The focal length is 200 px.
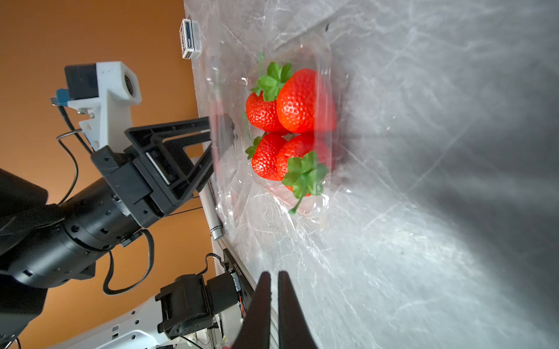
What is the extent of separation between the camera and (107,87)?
17.6 centimetres

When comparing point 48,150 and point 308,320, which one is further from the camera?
point 48,150

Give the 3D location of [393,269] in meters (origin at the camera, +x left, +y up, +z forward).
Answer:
(-0.071, -0.055, 0.115)

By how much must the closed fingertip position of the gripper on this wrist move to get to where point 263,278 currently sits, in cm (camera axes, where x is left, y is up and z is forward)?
(0.5, 0.7, -1.1)

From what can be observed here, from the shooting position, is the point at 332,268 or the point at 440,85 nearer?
the point at 440,85

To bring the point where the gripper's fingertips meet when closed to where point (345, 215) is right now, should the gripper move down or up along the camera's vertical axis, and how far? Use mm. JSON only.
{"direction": "up", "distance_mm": 20}

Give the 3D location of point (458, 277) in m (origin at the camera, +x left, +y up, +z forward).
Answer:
(-0.084, -0.046, 0.089)

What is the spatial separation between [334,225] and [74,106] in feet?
0.791

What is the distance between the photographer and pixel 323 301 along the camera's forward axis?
18.0 centimetres

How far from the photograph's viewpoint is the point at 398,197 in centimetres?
10.7

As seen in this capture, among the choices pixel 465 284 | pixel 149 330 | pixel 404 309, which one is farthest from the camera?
pixel 149 330

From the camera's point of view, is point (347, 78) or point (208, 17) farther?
point (208, 17)

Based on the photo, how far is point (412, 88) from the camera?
3.69 inches

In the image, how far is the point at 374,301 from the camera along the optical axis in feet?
0.429

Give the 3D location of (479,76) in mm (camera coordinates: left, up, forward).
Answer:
(-78, 33, 74)

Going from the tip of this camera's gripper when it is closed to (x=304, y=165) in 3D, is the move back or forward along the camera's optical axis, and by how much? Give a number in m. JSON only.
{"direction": "forward", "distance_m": 0.029}

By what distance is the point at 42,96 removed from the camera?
46.0 cm

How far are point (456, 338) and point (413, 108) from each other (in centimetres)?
10.4

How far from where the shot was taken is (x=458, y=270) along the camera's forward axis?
0.290 feet

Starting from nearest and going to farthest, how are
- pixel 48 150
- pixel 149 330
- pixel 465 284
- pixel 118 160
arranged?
pixel 465 284
pixel 118 160
pixel 149 330
pixel 48 150

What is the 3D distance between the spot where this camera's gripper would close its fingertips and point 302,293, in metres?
0.141

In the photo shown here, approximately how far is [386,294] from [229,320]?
383 millimetres

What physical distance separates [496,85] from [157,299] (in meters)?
0.483

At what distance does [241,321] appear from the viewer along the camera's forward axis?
0.212ft

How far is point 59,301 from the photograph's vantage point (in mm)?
531

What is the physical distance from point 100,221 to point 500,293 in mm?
253

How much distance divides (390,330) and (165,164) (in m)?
0.196
